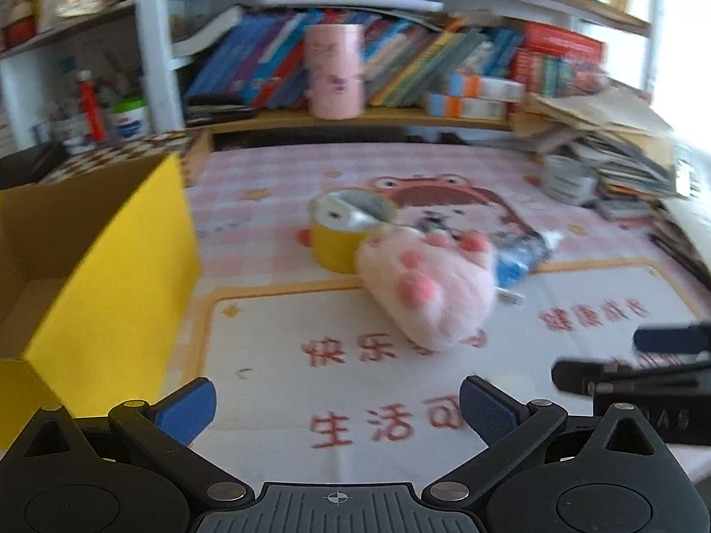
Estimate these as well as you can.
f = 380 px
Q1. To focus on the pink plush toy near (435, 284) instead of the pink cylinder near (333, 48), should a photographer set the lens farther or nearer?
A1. nearer

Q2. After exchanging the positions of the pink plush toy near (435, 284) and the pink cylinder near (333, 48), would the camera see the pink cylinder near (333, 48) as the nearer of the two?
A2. yes

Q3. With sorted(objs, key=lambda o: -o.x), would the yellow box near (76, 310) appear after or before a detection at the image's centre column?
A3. after

